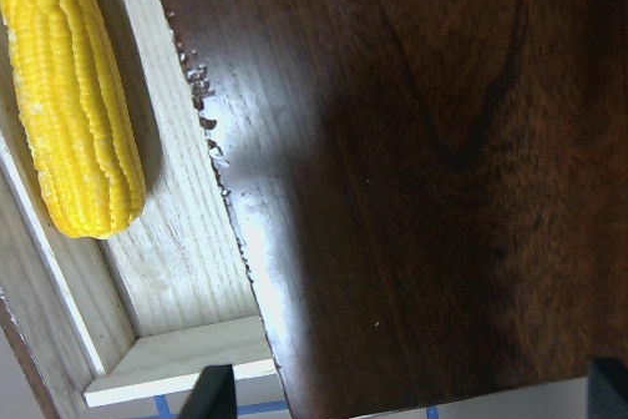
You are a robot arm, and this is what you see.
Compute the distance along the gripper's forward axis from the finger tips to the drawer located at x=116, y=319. 229 millimeters
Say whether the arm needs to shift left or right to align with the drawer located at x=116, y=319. Left
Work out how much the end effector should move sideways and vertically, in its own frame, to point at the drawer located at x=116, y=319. 183 millimeters to the left, 74 millimeters down
